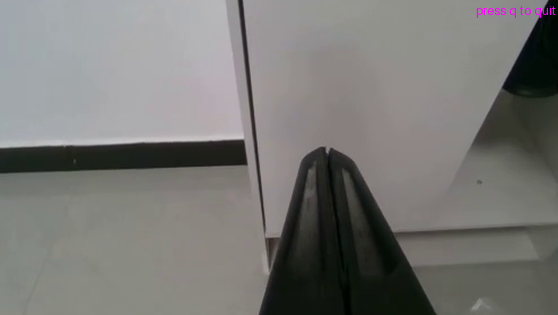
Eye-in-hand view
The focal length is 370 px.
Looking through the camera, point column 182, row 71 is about 543 mm away.
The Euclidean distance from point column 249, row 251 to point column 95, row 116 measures 325 mm.
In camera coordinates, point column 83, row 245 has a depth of 582 mm.
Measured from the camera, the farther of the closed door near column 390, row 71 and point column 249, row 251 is point column 249, row 251.
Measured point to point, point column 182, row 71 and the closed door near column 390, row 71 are 353 mm apart.
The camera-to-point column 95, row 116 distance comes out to 597 mm.
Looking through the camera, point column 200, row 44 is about 515 mm away.
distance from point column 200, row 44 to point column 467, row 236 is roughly 491 mm
